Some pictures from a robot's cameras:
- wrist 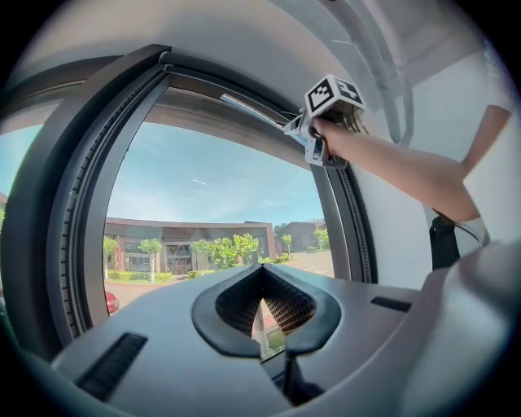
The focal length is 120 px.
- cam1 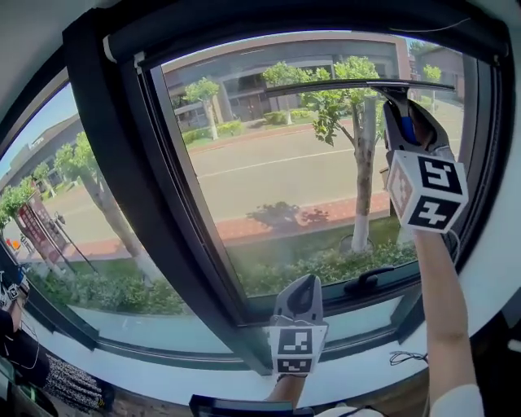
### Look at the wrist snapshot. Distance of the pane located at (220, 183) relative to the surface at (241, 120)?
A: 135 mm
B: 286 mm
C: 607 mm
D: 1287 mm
B

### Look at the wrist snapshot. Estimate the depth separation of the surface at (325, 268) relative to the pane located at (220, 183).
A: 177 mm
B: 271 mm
A

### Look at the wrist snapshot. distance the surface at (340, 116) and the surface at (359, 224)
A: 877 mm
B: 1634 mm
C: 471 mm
C

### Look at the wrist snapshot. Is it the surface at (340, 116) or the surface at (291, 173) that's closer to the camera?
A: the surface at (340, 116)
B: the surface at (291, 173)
A

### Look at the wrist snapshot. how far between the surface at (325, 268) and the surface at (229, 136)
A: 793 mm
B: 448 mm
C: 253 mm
A

